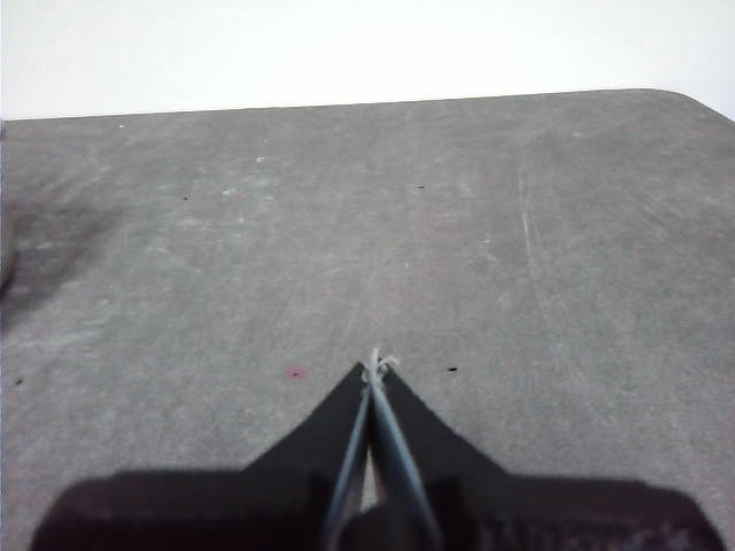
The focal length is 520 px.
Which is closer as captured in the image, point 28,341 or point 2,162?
point 28,341

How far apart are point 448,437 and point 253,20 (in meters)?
0.69

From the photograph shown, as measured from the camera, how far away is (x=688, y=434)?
0.25 m

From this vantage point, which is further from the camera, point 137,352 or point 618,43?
point 618,43

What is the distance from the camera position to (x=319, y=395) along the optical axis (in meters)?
0.28

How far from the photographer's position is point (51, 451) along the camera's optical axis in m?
0.25

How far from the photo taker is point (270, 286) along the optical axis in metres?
0.36

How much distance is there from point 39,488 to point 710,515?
29.3 centimetres

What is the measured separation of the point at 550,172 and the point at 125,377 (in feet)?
1.32

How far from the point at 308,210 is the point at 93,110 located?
1.487 feet

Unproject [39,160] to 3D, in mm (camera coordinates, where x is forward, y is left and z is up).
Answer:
(579, 376, 127)

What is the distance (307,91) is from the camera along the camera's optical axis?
27.89 inches

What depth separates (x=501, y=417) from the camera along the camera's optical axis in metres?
0.26

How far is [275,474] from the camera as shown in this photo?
0.06 metres

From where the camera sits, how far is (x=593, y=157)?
0.53 meters

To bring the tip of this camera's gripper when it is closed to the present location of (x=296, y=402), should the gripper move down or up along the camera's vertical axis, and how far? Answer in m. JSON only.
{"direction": "down", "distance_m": 0.038}

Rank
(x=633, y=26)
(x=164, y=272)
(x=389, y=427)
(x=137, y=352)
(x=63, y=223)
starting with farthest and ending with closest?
(x=633, y=26) → (x=63, y=223) → (x=164, y=272) → (x=137, y=352) → (x=389, y=427)

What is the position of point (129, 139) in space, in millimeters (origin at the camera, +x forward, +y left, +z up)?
(625, 297, 162)

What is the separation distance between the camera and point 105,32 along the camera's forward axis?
26.06 inches

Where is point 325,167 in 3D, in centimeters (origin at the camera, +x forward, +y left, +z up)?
(53.4, 5.3, 11.0)

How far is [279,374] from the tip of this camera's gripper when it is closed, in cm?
17.8

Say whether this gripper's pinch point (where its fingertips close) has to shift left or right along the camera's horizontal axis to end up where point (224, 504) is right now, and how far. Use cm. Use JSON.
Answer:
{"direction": "left", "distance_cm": 1.7}

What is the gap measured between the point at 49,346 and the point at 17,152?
40.6 cm

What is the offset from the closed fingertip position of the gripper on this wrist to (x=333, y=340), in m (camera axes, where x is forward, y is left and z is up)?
(0.189, 0.027, -0.011)

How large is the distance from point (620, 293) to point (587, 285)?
0.02 m

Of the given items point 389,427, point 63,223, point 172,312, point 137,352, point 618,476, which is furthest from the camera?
point 63,223

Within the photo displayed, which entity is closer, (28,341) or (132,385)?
(132,385)
